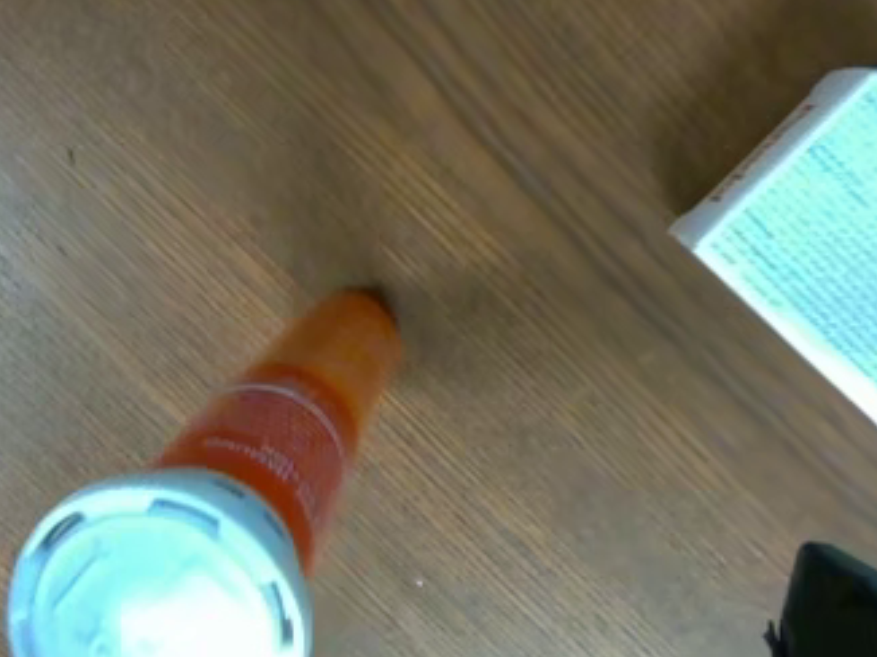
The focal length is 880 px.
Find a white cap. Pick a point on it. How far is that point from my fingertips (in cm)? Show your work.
Where the fingertips would meet: pixel (373, 597), depth: about 9.5 cm
White cap: pixel (160, 612), depth: about 9.5 cm
Ahead = object depth - fingertip depth = 9.5 - 9.5 = 0.0 cm
Right of the fingertips: about -2.3 cm
Down from the fingertips: about 0.1 cm
Total distance = sqrt(ahead^2 + right^2 + down^2) = sqrt(0.0^2 + (-2.3)^2 + 0.1^2) = 2.3 cm
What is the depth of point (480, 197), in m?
0.219
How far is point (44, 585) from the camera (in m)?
0.096
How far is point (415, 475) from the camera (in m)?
0.233
